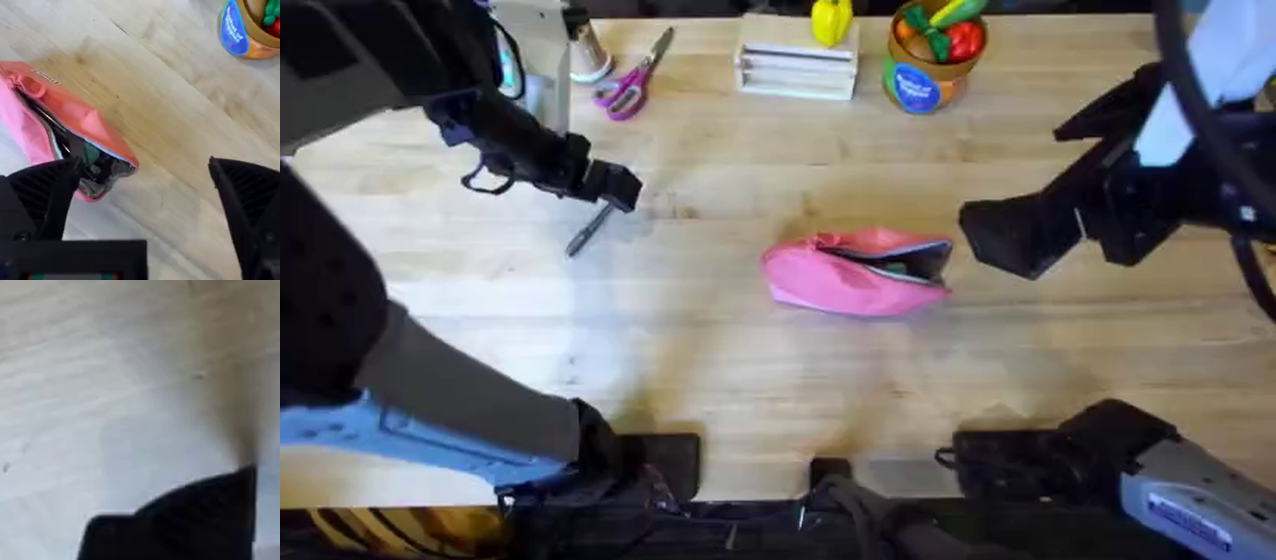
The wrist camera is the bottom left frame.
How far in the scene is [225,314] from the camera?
0.189 meters

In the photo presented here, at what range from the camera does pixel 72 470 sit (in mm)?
215

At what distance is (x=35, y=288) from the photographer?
0.196 meters

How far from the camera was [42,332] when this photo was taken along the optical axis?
200 mm

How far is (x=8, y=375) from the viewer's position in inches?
8.13

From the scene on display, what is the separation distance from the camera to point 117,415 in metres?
0.206

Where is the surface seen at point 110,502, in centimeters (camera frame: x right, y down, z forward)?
(-1.0, 2.9, 21.8)

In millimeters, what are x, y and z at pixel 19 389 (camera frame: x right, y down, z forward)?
(-38, -10, 208)

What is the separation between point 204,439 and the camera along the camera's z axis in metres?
0.204

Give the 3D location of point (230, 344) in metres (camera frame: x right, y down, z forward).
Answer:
(0.029, -0.024, 0.192)

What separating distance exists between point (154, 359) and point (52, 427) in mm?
42

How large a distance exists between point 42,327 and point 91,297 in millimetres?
18

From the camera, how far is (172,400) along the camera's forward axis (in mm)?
201

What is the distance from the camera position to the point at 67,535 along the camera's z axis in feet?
0.737
